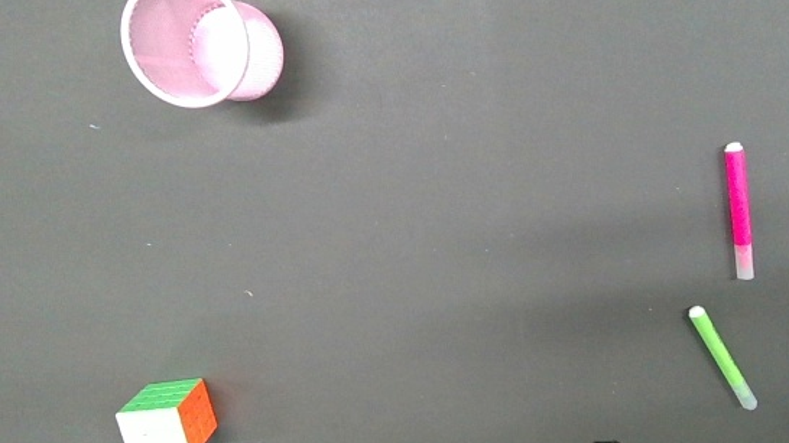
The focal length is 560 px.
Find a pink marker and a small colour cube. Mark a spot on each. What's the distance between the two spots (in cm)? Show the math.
Pink marker: pixel (737, 176), depth ≈ 51.1 cm
Small colour cube: pixel (168, 422), depth ≈ 53.6 cm
Gap across the image ≈ 58.5 cm
Depth gap = 53.6 − 51.1 = 2.5 cm
Total distance = √(gap across the image² + depth gap²) = √(58.5² + 2.5²) = 58.6 cm
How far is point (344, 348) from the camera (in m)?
0.577
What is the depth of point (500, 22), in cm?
48.4
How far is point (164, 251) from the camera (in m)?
0.547
